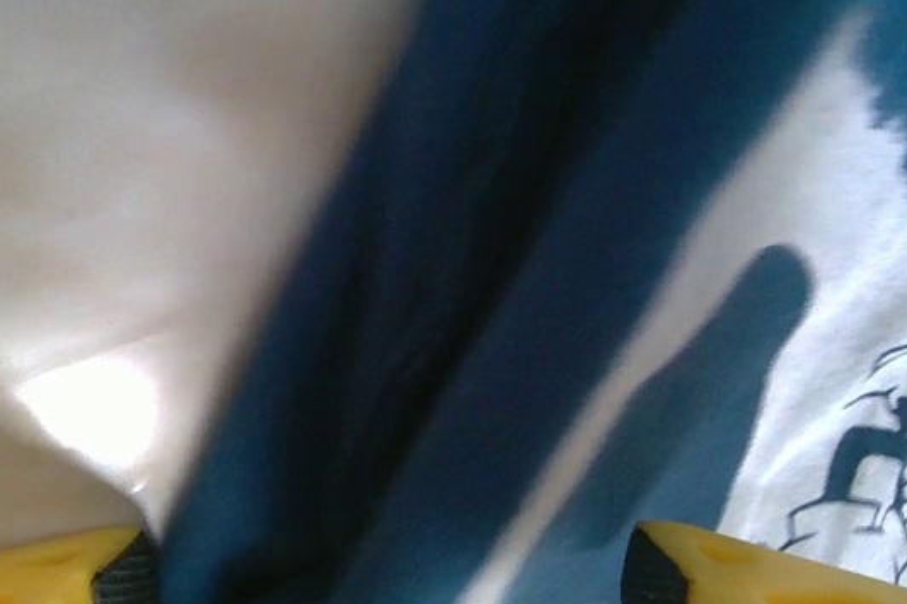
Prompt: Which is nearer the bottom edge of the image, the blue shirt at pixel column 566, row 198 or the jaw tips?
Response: the jaw tips

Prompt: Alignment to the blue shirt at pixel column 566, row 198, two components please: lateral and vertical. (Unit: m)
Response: right by 0.021, then up by 0.048

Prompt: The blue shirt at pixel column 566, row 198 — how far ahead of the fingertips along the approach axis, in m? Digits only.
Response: 0.009

